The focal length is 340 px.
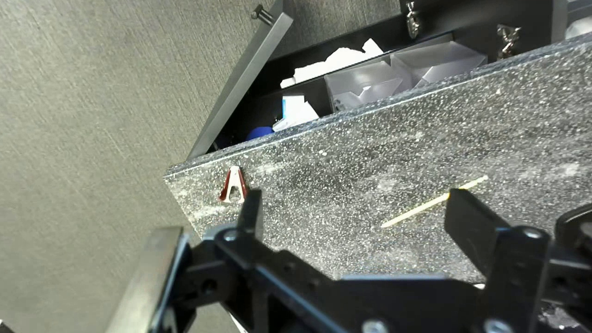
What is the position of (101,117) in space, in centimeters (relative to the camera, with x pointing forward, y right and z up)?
(136.7, -78.6, 20.2)

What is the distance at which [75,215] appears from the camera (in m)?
1.597

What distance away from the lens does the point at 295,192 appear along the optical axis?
55.6cm

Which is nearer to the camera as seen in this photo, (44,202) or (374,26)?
(374,26)

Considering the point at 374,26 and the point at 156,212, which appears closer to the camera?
the point at 374,26

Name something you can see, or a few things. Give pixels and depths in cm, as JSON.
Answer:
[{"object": "speckled worktop", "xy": [323, 185], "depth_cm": 54.8}]

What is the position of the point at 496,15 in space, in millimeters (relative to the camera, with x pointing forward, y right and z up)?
(601, 353, 270)

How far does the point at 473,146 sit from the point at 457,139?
0.099ft

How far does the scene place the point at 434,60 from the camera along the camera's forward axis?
2.370 feet

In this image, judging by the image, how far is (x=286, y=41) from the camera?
1242mm

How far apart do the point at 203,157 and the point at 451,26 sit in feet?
2.116

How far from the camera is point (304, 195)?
1.832 feet

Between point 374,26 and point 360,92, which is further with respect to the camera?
point 374,26

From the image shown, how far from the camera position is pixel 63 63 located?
126.0 centimetres

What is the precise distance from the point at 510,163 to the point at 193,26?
3.601ft

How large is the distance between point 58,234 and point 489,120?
188.1cm

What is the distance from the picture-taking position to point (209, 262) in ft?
0.340

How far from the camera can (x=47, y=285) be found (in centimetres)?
181.9
